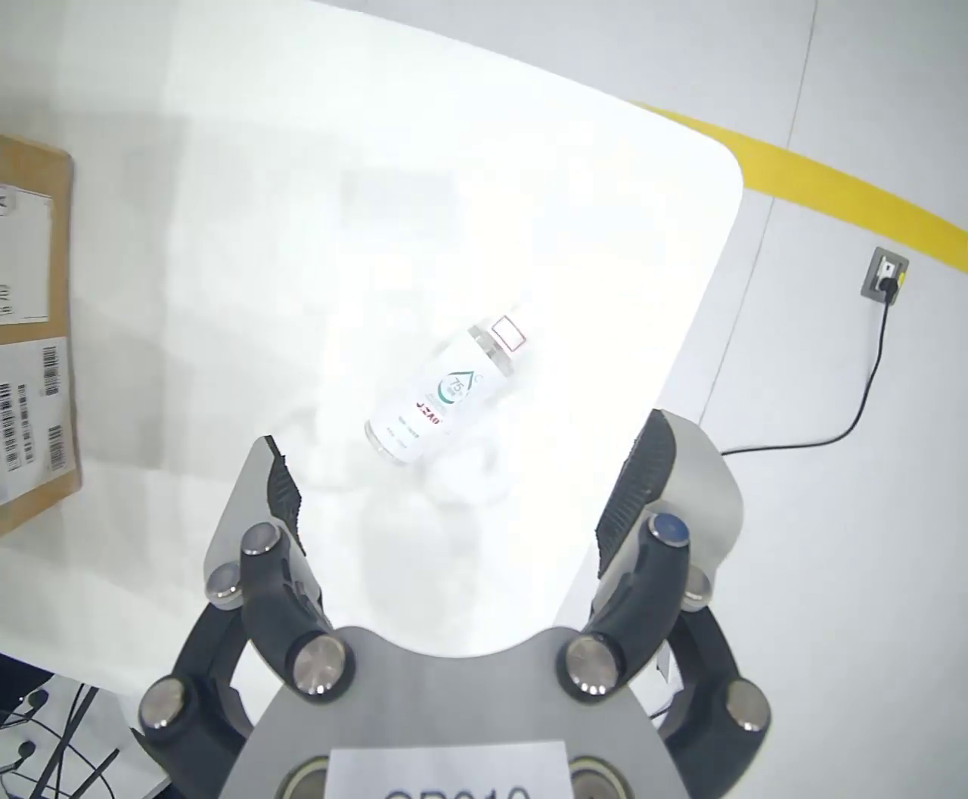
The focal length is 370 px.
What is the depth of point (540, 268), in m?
0.22
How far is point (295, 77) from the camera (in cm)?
18.5
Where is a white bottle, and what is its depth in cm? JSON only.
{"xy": [475, 365], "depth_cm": 20.0}
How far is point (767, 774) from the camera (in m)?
1.37
